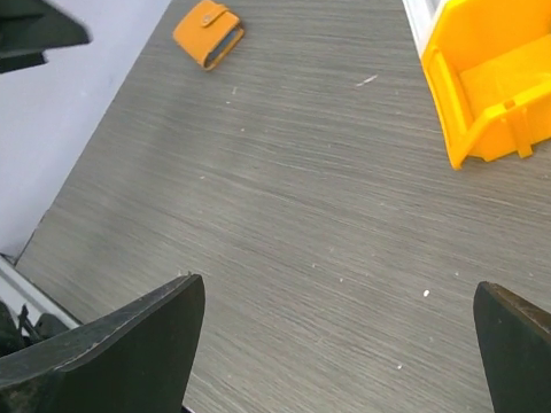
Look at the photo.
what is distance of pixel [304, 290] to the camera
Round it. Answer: 45 cm.
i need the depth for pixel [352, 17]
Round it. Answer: 57 cm.
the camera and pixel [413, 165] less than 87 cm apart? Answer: Yes.
